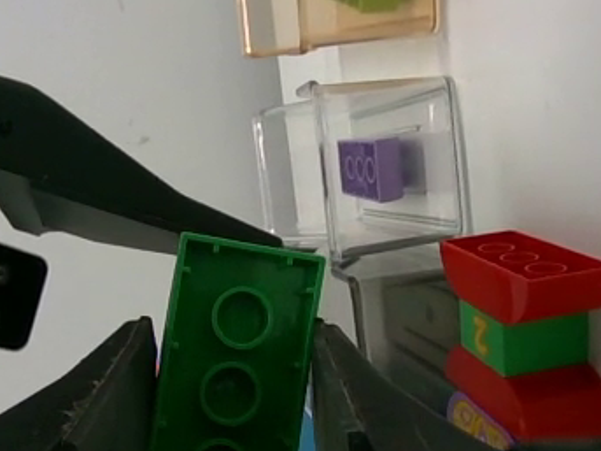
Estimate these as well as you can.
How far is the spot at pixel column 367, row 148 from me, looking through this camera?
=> Somewhere near 0.358 meters.
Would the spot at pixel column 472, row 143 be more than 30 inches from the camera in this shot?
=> no
